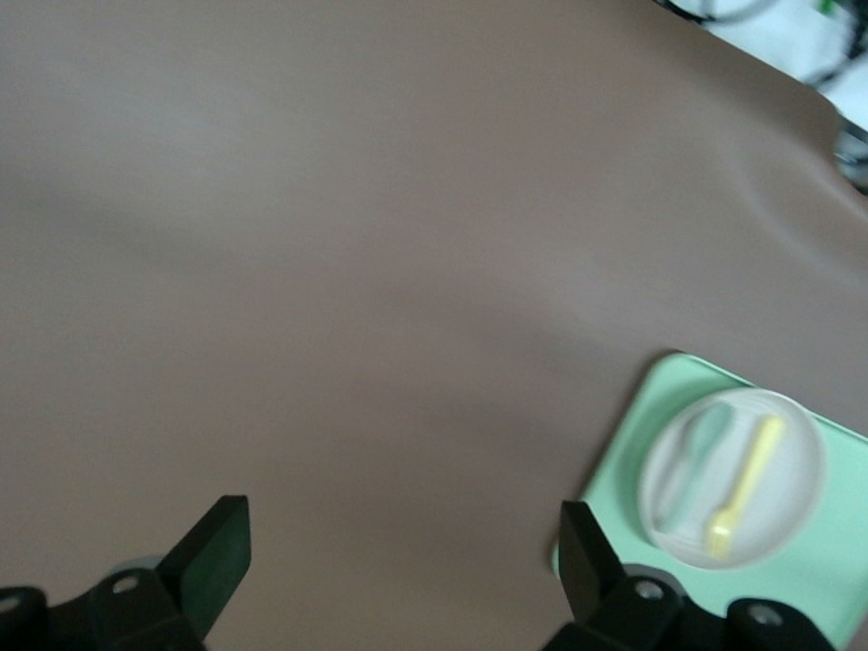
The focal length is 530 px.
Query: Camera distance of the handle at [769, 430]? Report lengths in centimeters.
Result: 52
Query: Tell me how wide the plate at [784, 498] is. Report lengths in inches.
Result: 8
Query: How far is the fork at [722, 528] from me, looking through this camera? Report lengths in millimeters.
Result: 534
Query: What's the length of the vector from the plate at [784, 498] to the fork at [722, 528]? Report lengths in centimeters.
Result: 7
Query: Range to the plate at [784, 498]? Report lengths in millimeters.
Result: 539
